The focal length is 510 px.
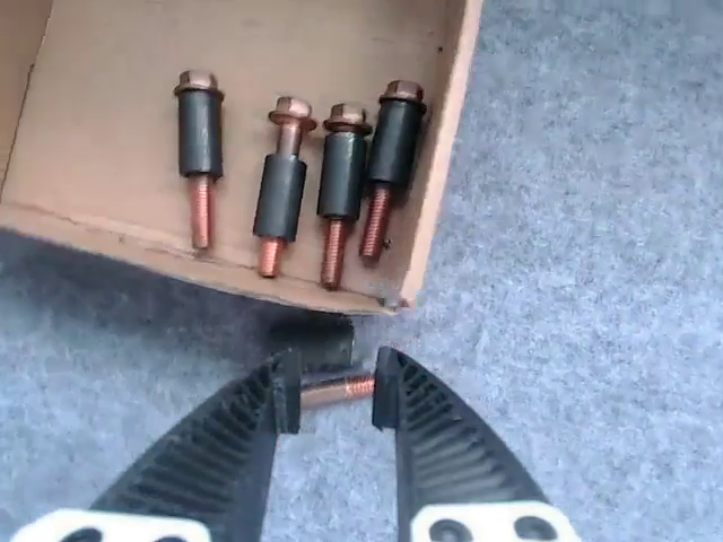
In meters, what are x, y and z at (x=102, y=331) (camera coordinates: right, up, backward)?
(-0.107, -0.030, -0.219)

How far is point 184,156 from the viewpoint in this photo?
0.198 meters

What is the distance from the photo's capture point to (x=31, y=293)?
0.729ft

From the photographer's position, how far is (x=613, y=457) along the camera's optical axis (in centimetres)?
20.1

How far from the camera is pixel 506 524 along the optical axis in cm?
7.5

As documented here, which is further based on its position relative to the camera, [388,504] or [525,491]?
[388,504]

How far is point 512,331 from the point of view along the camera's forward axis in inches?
8.08

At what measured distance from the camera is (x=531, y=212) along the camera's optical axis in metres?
0.209

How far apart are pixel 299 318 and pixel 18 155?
0.446ft

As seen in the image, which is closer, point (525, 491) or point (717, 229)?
point (525, 491)

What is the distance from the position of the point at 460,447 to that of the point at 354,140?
13.1 centimetres

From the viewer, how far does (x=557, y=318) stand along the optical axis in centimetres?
20.5

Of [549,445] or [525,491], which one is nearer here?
[525,491]

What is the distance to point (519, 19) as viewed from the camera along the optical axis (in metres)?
0.216

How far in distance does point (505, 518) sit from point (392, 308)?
0.267 feet

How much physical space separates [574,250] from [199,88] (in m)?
0.161

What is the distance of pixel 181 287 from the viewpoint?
8.57 inches

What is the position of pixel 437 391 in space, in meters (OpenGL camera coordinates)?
(0.018, -0.028, -0.111)

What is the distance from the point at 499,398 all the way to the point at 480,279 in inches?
1.86

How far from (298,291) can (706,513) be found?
18.1 cm

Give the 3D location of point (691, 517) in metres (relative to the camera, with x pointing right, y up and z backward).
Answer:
(0.132, -0.100, -0.199)
